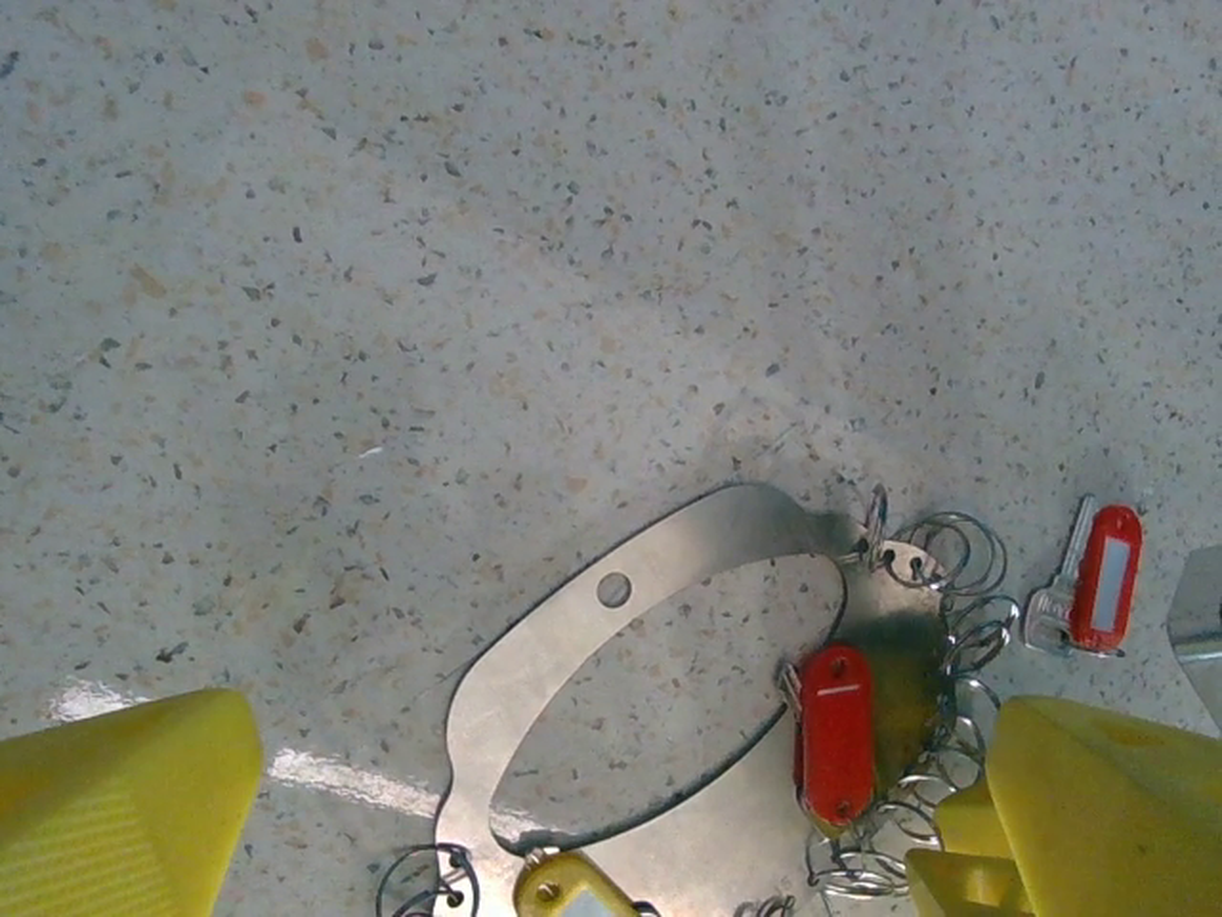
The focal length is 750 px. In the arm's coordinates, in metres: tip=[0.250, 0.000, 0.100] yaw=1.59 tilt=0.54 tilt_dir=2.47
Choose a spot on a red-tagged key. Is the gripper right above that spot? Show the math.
Red-tagged key: pixel (1114, 545)
Going straight down, the gripper lands at: (487, 578)
Offset right in the picture ≈ 0.204 m
Offset up in the picture ≈ -0.004 m
Picture right, in the arm's axes = (cos(yaw), sin(yaw)) = (cos(1.59), sin(1.59)) = (-0.019, 1.000)
Picture up, in the arm's axes = (-sin(yaw), cos(yaw)) = (-1.000, -0.019)
Move = offset right · picture right + offset up · picture up = 0.204 · (-0.019, 1.000) + (-0.004) · (-1.000, -0.019) = (0.000, 0.204) m
Goal = tip + move = (0.250, 0.000) + (0.000, 0.204) = (0.250, 0.204) m
Distance to move = √(0.000² + 0.204²) = 0.204 m
Lined up (within 0.02 m)? 0.204 ≥ 0.02, so no
